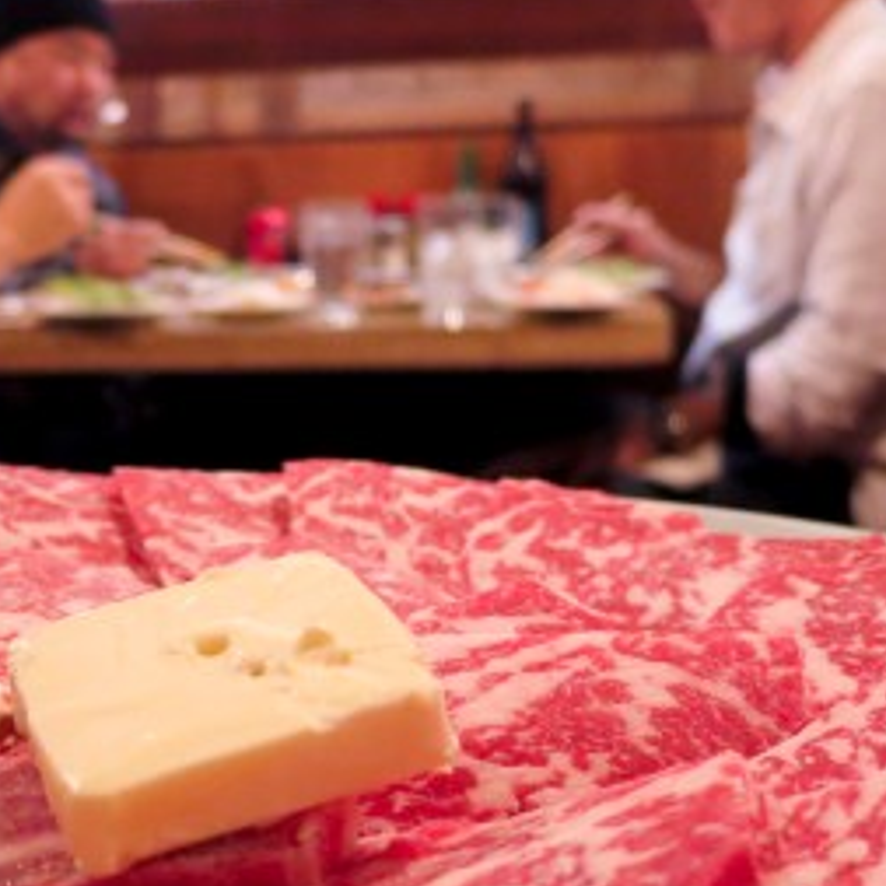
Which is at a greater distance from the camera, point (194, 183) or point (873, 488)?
point (194, 183)

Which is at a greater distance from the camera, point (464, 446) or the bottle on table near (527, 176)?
bottle on table near (527, 176)

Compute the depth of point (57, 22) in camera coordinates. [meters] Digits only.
3.67

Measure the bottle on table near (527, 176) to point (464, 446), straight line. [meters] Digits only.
0.76

